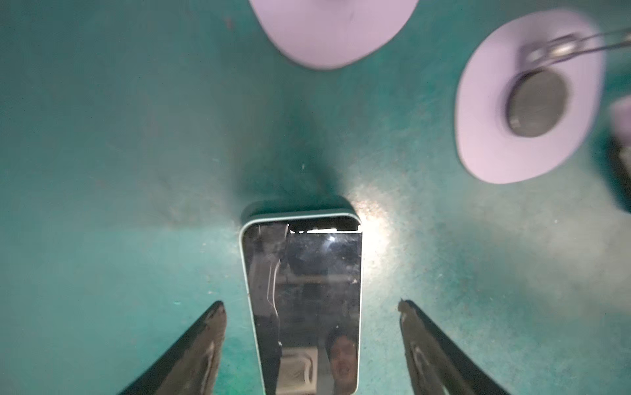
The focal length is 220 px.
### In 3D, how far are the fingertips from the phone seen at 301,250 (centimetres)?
4.4 centimetres

